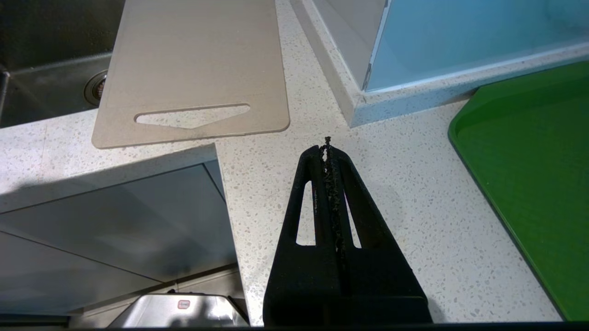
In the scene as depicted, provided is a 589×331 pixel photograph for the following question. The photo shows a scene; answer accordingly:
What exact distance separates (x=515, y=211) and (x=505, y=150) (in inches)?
3.13

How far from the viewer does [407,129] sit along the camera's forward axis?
13.30 inches

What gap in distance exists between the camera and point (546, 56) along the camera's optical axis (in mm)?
333

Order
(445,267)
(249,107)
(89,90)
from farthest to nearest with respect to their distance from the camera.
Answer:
1. (89,90)
2. (249,107)
3. (445,267)

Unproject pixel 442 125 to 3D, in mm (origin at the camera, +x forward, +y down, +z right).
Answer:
(342, -47, 172)

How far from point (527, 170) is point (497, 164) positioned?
0.107 ft

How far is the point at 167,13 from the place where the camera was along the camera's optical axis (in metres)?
0.43

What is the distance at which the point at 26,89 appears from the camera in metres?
0.65

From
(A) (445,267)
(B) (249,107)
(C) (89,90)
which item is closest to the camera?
(A) (445,267)

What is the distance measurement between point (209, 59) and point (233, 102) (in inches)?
3.29

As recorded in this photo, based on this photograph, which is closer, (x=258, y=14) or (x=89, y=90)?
(x=258, y=14)

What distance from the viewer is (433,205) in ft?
0.95

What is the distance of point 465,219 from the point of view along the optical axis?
283mm

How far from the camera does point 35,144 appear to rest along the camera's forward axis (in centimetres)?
33.0

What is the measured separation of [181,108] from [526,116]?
42.1cm

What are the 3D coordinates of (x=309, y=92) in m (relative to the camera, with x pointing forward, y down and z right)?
(0.361, -0.090, 0.018)

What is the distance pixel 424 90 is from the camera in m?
0.33

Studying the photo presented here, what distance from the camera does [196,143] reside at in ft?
1.05

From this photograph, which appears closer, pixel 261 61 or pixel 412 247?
pixel 412 247

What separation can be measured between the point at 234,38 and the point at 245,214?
9.89 inches

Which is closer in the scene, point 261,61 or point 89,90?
point 261,61

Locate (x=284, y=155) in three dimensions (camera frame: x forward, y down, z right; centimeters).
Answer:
(30.9, -1.1, -1.2)

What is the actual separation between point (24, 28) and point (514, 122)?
89.6cm
